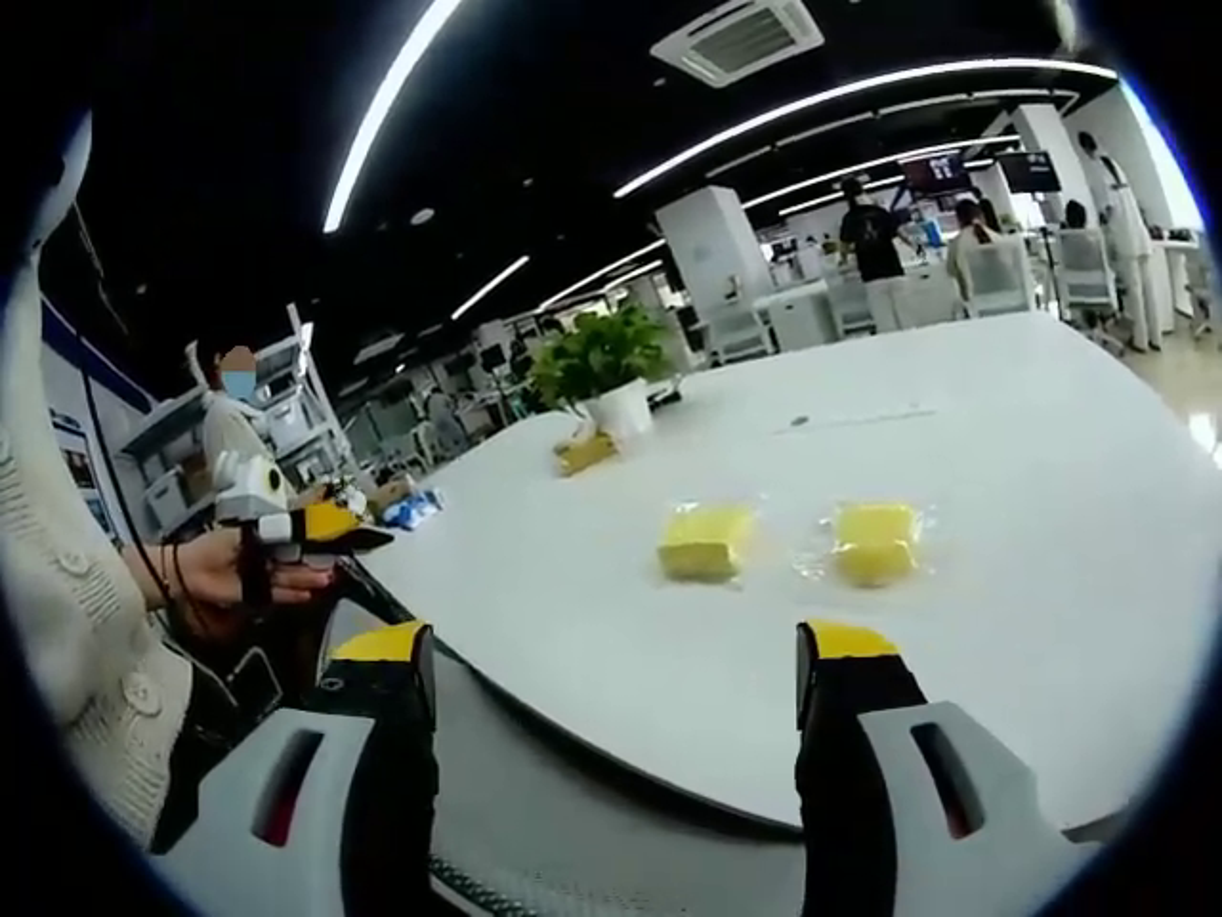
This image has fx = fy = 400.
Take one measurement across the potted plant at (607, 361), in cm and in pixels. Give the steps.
Actual size ≈ 27.5 cm
Endpoints: (585, 407), (635, 306)
Apparent size = √((635 − 585)² + (407 − 306)²) = 113 px
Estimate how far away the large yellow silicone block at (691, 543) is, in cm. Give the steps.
Actual size ≈ 8.8 cm
Endpoints: (661, 543), (743, 543)
Apparent size = 743 − 661 = 82 px
Distance from the camera = focal length × actual size / apparent size = 400 × 8.8 / 82 = 42.9 cm
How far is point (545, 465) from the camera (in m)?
1.097
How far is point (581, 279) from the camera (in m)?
5.720
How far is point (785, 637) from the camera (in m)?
0.286
